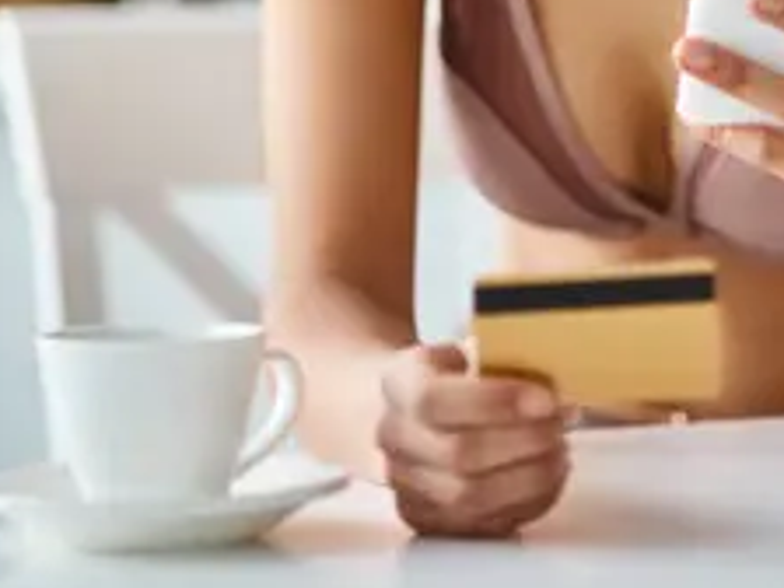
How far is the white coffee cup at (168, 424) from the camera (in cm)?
177.7
